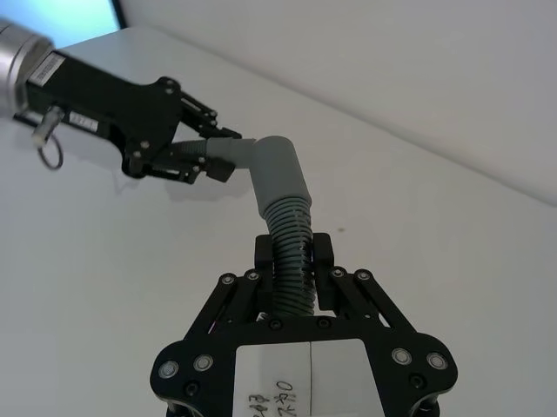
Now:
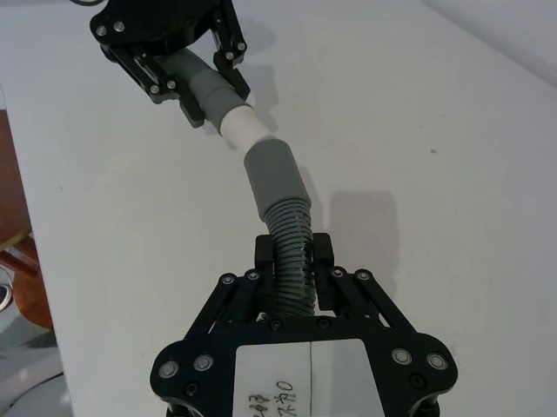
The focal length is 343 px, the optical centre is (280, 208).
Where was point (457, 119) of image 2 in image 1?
[335, 199]
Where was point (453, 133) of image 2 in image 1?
[336, 213]
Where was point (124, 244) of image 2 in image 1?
out of view
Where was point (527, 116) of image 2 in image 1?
[389, 181]
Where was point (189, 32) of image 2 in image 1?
moved
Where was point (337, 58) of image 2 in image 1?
hidden
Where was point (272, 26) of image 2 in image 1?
hidden
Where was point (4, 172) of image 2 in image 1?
out of view
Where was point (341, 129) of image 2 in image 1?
[234, 238]
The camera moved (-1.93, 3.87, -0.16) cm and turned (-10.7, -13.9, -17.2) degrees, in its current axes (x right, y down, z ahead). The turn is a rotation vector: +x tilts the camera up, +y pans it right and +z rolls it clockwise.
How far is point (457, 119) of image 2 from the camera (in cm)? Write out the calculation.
Same point in image 1: (335, 199)
Lens distortion: small
With the camera's turn undone = (335, 199) rotated by (10.7, 13.9, 17.2) degrees = (437, 163)
Shift in y = 163 − 119 = 44 px
Pixels from centre = 163 − 208 = -45 px
Depth = (focal length × move down − pixels from centre × move ahead) / shift = (343 × 3.87 − (-45) × (-0.16)) / 44 = (1327.41 − 7.2) / 44 = 1320.21 / 44 = 30.0 cm
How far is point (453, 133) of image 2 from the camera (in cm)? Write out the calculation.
Same point in image 1: (336, 213)
Lens distortion: small
With the camera's turn undone = (336, 213) rotated by (10.7, 13.9, 17.2) degrees = (432, 178)
Shift in y = 178 − 133 = 45 px
Pixels from centre = 178 − 208 = -30 px
Depth = (focal length × move down − pixels from centre × move ahead) / shift = (343 × 3.87 − (-30) × (-0.16)) / 45 = (1327.41 − 4.8) / 45 = 1322.61 / 45 = 29.4 cm
